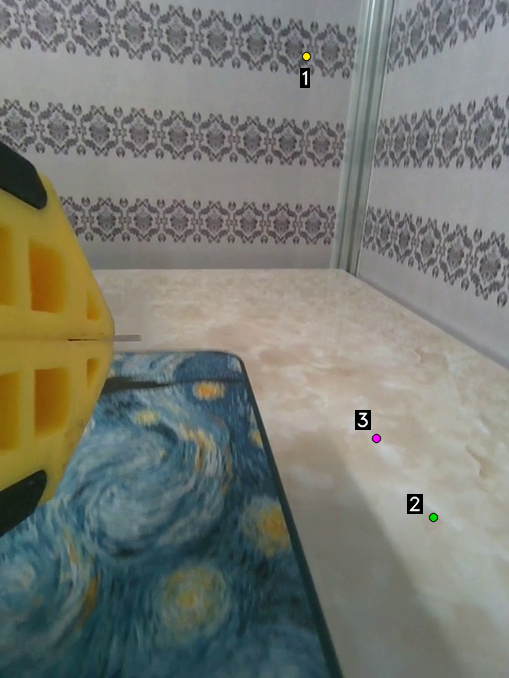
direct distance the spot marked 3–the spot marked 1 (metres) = 0.638
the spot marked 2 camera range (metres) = 0.205
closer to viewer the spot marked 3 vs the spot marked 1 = spot marked 3
